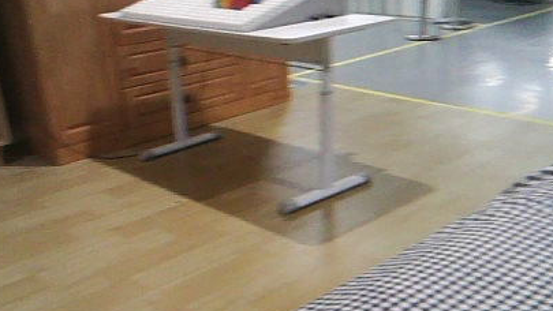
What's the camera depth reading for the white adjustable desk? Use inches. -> 93
